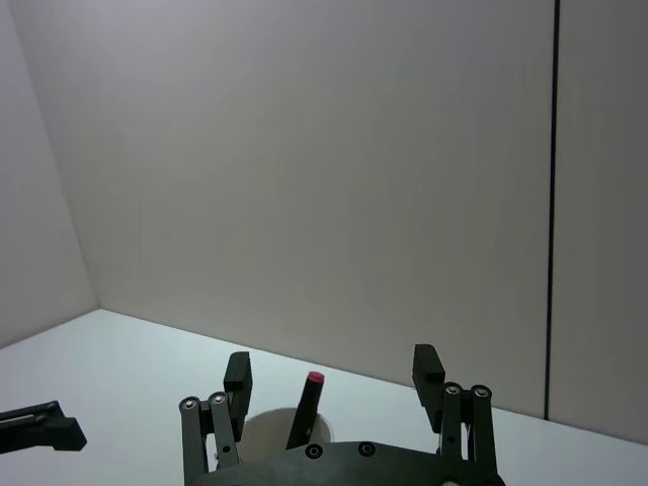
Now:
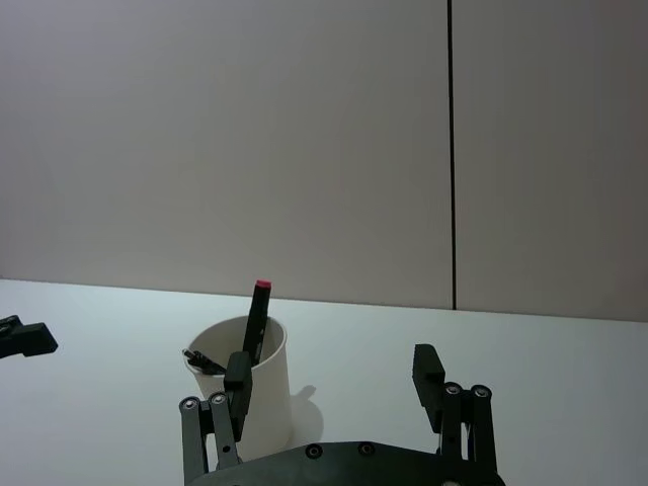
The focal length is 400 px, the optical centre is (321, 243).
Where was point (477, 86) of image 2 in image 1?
[589, 167]
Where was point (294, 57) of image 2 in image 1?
[378, 126]
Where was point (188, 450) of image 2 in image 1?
on the gripper
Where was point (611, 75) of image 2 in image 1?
out of view
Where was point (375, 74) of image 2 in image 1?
[465, 147]
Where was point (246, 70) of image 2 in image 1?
[329, 137]
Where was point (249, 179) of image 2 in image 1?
[323, 244]
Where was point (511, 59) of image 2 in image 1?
[637, 138]
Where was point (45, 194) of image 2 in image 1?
[140, 237]
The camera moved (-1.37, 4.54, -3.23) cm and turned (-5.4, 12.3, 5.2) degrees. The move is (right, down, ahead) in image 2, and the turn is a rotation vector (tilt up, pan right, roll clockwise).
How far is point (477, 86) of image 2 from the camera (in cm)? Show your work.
In image 1: (589, 167)
Lens distortion: small
Corrected for the turn = (589, 167) rotated by (5.4, -12.3, -5.2) degrees = (475, 119)
Disparity in y = 119 − 86 = 33 px
Pixels from centre = 119 − 243 = -124 px
Depth = (focal length × move down − pixels from centre × move ahead) ÷ disparity = (400 × 4.54 − (-124) × (-3.23)) ÷ 33 = (1816 − 400.52) ÷ 33 = 1415.48 ÷ 33 = 42.9 cm
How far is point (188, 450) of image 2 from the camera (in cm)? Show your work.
In image 1: it moves with the camera, so can't triangulate
Estimated depth ≈ 12.6 cm
